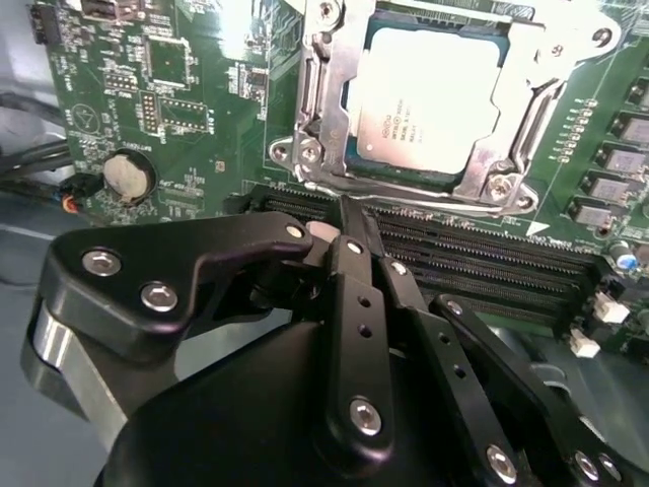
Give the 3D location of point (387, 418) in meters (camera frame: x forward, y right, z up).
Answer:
(0.064, 0.010, -0.028)

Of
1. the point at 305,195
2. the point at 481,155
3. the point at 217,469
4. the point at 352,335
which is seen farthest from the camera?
the point at 305,195

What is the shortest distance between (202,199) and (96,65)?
65 millimetres

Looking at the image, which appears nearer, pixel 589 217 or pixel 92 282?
pixel 92 282

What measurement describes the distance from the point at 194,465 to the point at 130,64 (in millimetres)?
151

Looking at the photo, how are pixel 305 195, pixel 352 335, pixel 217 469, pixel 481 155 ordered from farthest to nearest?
1. pixel 305 195
2. pixel 481 155
3. pixel 352 335
4. pixel 217 469

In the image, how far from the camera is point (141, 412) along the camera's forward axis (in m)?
0.056

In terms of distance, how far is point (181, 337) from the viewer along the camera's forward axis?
6.9 cm

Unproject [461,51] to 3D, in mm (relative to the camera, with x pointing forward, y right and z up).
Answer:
(121, 42, 58)

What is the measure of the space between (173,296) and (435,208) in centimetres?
11.6

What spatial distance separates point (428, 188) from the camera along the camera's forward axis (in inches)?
5.99

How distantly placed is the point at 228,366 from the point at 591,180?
137 mm

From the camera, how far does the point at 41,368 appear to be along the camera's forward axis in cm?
7.4

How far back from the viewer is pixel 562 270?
0.161m

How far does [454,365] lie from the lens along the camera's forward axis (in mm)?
86

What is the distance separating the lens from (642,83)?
12.2 centimetres

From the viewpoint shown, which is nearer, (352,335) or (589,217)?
(352,335)

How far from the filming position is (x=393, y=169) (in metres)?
0.151

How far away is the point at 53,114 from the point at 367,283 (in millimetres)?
175

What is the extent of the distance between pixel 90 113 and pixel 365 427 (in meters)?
0.170

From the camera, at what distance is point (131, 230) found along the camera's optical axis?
0.081m

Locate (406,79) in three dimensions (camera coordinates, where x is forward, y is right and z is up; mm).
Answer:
(129, 27, 52)
